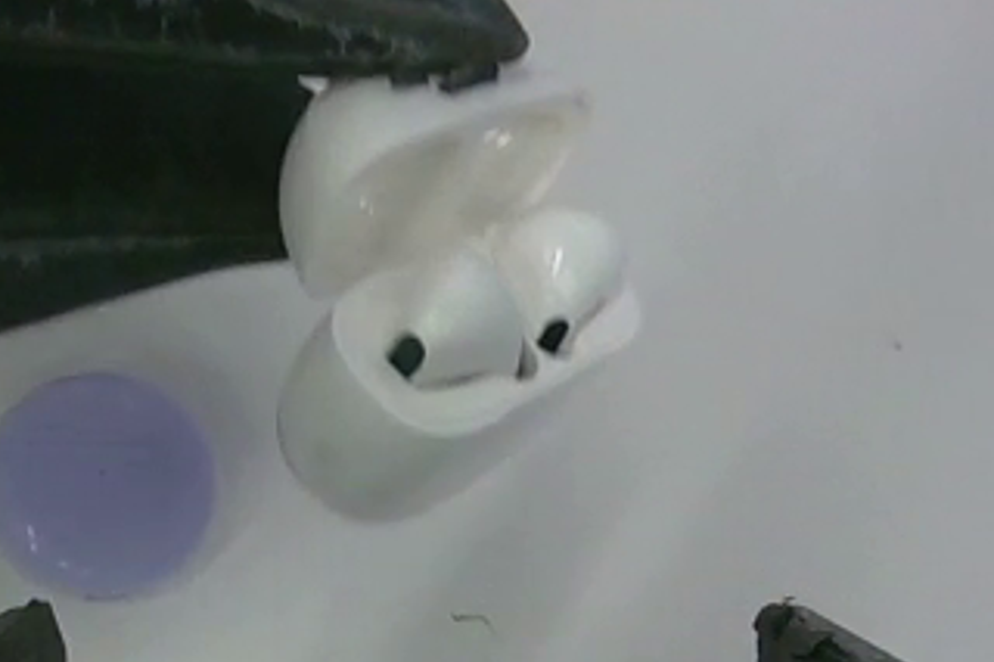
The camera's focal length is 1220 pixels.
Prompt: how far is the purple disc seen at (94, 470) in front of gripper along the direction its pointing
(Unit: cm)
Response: 8.0 centimeters in the pointing direction.

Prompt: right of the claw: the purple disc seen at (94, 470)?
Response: no

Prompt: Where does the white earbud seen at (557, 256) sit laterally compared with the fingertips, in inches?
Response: Roughly 0.6 inches to the right for the white earbud seen at (557, 256).

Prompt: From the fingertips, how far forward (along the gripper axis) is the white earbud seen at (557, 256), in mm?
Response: 21 millimeters forward.

